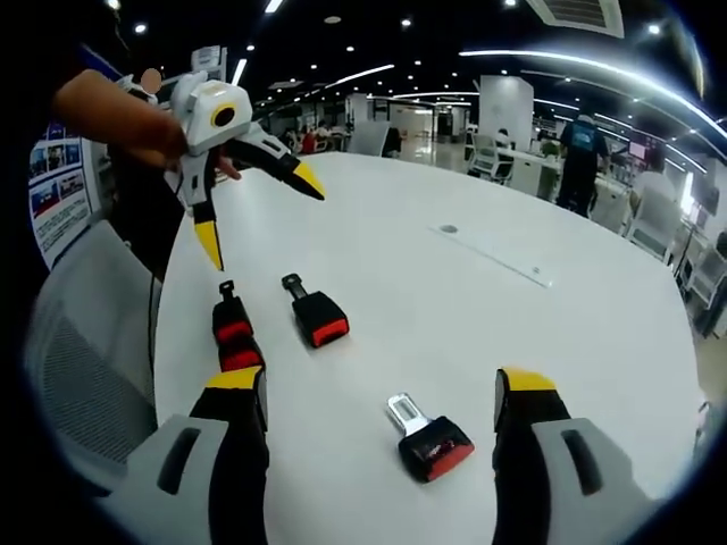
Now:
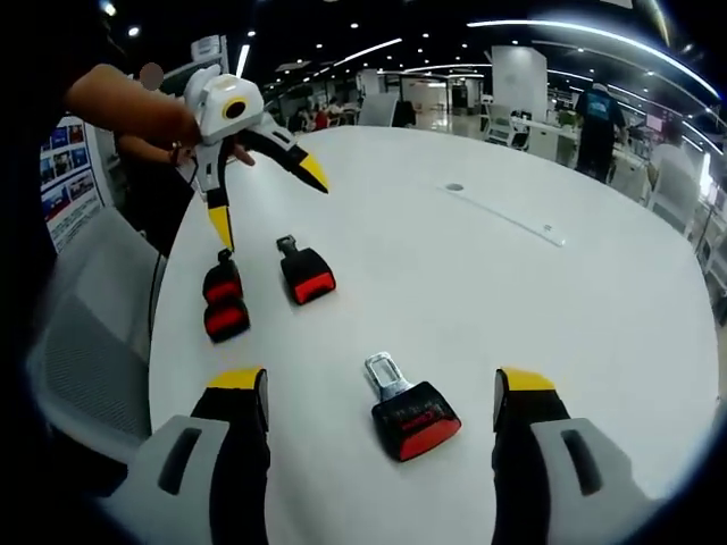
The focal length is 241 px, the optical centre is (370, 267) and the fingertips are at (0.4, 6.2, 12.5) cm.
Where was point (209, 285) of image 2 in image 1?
[219, 323]
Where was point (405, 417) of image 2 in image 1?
[427, 447]
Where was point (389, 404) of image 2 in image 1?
[412, 438]
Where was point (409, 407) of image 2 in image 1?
[430, 438]
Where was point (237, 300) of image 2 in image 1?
[250, 340]
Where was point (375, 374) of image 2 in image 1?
[397, 412]
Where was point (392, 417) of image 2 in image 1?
[416, 447]
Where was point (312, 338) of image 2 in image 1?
[332, 381]
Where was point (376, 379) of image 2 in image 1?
[398, 417]
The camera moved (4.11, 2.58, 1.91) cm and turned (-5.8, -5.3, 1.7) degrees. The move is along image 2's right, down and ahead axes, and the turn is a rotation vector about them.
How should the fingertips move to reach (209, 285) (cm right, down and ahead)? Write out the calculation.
Same point in image 1: (219, 323)
Lens distortion: too large to triangulate
Depth by eye ~ 25.0 cm
Right of the camera ~ -20.0 cm
Down from the camera ~ 2.3 cm
Offset = (right, down, depth) - fingertips = (-20.0, 2.3, 25.0) - (0.4, 6.2, 12.5) = (-20.4, -3.9, 12.5) cm
Between the fingers? no
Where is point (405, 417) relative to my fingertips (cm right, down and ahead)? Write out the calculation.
Same point in image 1: (427, 447)
Lens distortion: too large to triangulate
Depth by eye ~ 13.2 cm
Right of the camera ~ 2.3 cm
Down from the camera ~ 9.8 cm
Offset = (right, down, depth) - fingertips = (2.3, 9.8, 13.2) - (0.4, 6.2, 12.5) = (1.9, 3.6, 0.7) cm
Between the fingers? no
